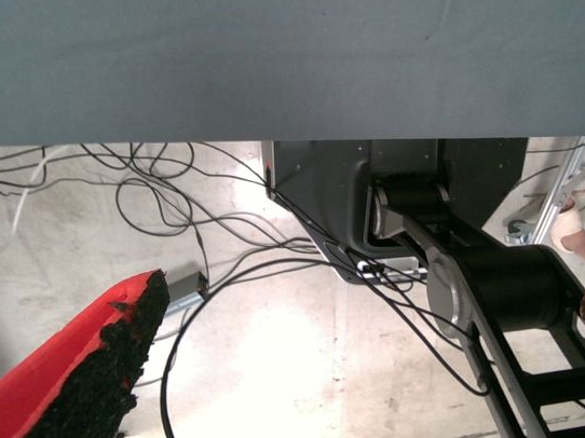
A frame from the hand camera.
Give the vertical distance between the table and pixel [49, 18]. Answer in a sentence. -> It's 0.0 centimetres up.
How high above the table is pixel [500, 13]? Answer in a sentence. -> It's 0.0 centimetres up.
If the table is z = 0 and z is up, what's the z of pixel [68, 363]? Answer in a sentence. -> It's 20.3 centimetres up.
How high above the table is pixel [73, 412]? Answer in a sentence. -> It's 21.1 centimetres up.
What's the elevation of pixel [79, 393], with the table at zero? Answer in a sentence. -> It's 20.8 centimetres up.
